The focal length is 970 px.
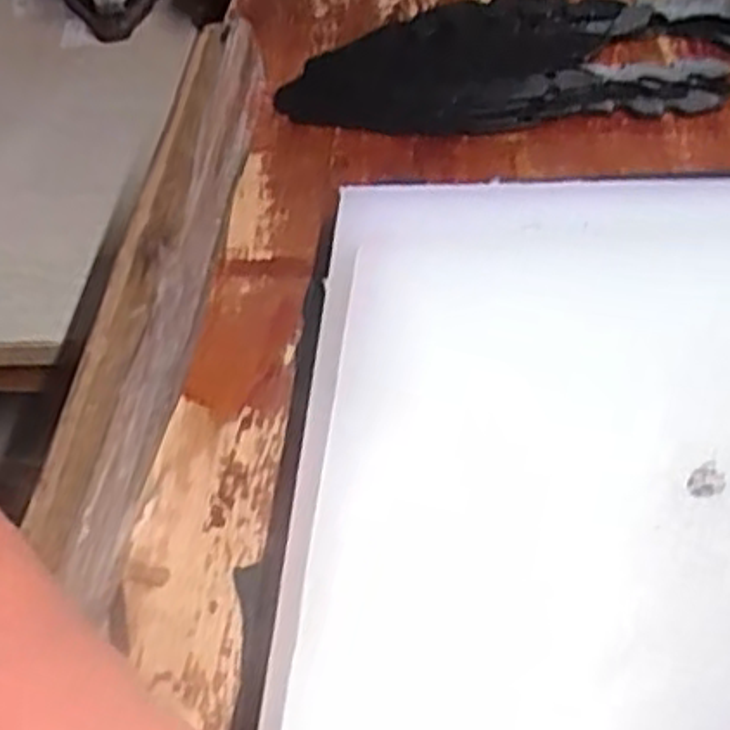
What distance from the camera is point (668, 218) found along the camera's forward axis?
0.450 metres

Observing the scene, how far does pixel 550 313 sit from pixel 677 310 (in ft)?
0.178

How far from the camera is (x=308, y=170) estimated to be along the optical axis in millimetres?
548

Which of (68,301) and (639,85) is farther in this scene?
(68,301)

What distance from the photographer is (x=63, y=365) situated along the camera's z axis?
76.2 centimetres

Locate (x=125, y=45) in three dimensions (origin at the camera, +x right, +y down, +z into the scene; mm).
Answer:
(-244, -327, 1015)

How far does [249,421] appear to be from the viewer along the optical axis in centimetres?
44.0

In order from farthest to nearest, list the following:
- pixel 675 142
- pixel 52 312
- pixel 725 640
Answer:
pixel 52 312
pixel 675 142
pixel 725 640

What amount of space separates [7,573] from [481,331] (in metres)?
0.197

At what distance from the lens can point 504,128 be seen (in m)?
0.539

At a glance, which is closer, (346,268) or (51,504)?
(51,504)

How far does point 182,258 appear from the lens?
0.481 metres

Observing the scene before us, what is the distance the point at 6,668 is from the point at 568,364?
0.731 ft

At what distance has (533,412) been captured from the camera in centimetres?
37.4

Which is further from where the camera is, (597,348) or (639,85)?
(639,85)

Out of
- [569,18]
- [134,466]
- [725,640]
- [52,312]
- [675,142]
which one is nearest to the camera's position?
[725,640]

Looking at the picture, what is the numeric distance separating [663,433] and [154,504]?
8.33 inches

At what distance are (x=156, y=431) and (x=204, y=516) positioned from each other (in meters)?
0.049

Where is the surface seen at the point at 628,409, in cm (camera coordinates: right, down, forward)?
(10.1, 1.7, 36.7)

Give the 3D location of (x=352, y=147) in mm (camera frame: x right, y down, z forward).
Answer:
(-7, -123, 553)

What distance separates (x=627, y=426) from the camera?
1.190 ft

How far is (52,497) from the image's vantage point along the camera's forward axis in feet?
1.327

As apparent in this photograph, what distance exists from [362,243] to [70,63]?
697mm
